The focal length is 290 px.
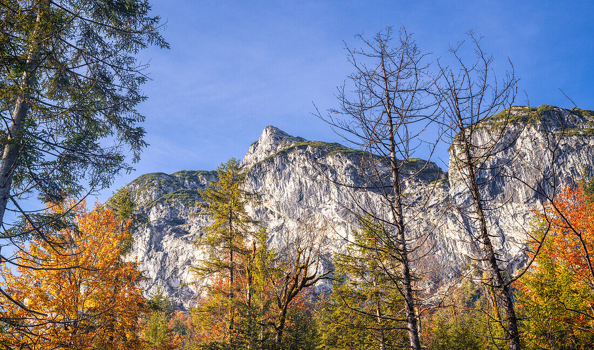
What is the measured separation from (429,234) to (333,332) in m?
12.7

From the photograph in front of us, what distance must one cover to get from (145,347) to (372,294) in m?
10.2

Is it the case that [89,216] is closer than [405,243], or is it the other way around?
[405,243]

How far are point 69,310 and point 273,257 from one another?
29.1 ft

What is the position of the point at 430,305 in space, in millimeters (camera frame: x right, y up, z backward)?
(2657, -2598, -5863)

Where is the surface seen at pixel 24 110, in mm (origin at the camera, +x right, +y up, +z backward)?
(-5746, 1367, -6195)

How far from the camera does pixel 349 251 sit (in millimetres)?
15289

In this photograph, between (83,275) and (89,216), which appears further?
(89,216)

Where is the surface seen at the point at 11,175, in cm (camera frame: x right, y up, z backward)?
(-544, -1, -560)

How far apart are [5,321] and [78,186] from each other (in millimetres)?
5090

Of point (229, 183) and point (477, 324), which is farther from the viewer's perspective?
point (477, 324)

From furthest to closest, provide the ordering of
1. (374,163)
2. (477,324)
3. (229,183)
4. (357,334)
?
(477,324) > (229,183) > (357,334) > (374,163)

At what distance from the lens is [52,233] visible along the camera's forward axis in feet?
19.5

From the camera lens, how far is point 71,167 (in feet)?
23.4

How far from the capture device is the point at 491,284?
414 cm

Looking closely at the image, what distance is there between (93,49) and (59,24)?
1886 mm

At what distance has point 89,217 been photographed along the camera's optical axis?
46.9ft

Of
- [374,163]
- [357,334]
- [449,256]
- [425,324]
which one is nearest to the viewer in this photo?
[374,163]

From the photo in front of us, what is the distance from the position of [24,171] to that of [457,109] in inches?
341

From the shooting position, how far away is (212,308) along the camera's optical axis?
44.9 feet

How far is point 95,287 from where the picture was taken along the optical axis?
37.5ft

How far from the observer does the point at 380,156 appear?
4977 millimetres

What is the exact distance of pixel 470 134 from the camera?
181 inches
